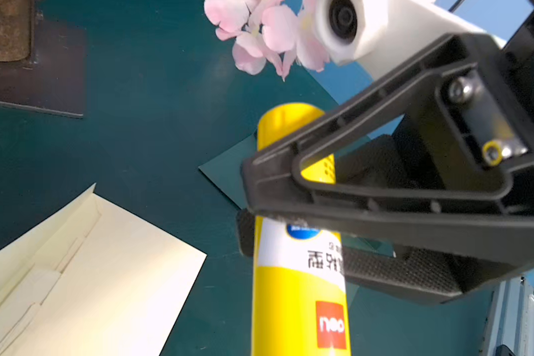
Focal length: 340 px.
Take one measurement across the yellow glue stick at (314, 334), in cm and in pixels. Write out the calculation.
True size ≈ 2.5 cm
Edges: (252, 336), (348, 334)
Apparent size = √((348 − 252)² + (336 − 334)²) = 96 px
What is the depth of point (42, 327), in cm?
21.6
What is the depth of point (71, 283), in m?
0.239
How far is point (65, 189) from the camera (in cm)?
27.5
